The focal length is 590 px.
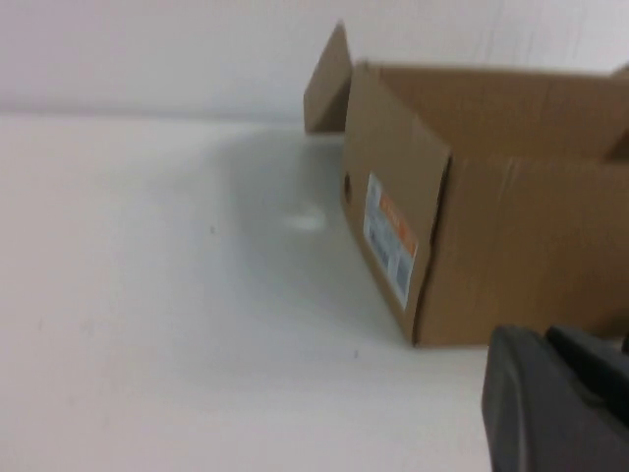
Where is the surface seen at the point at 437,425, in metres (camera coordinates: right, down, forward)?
(0.072, 0.100, 0.339)

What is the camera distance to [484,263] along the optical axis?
36.7 cm

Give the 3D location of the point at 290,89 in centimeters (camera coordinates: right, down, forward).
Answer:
(-2.5, -19.7, 73.6)

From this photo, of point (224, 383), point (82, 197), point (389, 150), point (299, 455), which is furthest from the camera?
point (82, 197)

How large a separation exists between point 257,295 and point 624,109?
39.7 centimetres

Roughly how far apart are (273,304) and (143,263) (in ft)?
0.357

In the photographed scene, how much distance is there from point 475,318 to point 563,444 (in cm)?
32.9

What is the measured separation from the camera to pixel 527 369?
9.2 cm

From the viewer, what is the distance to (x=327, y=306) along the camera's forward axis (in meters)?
0.427

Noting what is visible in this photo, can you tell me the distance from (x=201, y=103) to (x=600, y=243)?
1.645ft

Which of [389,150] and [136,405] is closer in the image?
[136,405]

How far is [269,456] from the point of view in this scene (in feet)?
1.020

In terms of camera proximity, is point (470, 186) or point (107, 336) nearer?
point (470, 186)

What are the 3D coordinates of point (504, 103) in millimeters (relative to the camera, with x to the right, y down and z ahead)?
(174, -131, 541)

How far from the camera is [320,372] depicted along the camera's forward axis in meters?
0.368

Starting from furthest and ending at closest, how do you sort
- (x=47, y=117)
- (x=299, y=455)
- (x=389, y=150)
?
(x=47, y=117) → (x=389, y=150) → (x=299, y=455)

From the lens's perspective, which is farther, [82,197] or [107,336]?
[82,197]

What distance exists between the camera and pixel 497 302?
38.8cm

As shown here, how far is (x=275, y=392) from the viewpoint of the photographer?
1.148 feet

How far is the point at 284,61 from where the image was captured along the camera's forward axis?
716 millimetres

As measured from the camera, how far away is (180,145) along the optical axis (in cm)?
66.3

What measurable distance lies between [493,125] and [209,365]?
1.142ft

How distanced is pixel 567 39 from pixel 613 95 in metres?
0.235
